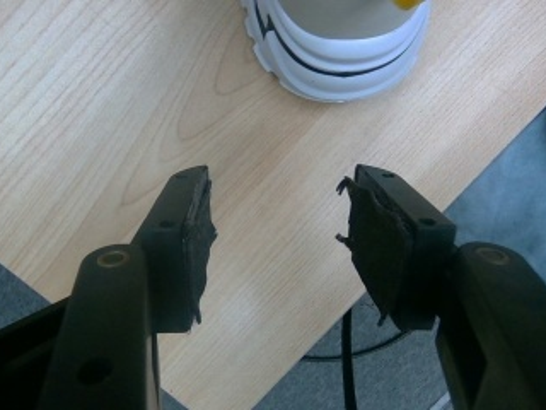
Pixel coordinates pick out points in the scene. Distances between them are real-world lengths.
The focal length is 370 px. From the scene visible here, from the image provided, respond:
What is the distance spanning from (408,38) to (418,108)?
47 millimetres

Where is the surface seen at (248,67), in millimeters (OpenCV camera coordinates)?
(-12, -68, 183)

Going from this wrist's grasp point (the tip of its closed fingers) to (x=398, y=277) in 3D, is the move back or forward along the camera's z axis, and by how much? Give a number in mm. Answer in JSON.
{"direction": "back", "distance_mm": 24}

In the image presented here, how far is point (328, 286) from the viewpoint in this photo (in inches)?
8.01

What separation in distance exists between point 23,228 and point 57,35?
0.100 metres

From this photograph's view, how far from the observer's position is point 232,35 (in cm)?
18.0

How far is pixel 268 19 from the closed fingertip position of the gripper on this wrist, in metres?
0.084

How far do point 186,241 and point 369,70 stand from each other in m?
0.115

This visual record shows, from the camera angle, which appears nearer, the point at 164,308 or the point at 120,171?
the point at 164,308

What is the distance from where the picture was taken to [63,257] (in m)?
0.193

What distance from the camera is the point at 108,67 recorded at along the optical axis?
0.179 meters

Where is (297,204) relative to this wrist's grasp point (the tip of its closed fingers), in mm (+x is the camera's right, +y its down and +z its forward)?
(12, 4, 87)

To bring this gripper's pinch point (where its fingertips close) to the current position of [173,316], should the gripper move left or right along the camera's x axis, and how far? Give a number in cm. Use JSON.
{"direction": "left", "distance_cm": 2.3}

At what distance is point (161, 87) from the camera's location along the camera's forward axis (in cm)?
18.2

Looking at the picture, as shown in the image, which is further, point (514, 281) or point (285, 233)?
point (285, 233)

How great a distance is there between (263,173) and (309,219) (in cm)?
3.4

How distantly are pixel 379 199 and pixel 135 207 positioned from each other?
13.6 cm

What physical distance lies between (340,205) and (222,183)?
63mm

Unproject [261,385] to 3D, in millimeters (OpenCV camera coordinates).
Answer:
(-7, 103, 211)

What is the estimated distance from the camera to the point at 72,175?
186 mm

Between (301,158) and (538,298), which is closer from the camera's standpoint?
(538,298)

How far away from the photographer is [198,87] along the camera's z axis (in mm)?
183

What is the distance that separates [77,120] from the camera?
7.18 inches

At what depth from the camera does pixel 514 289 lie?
0.068 meters

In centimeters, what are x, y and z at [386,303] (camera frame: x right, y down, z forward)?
(2.7, 2.3, 8.9)
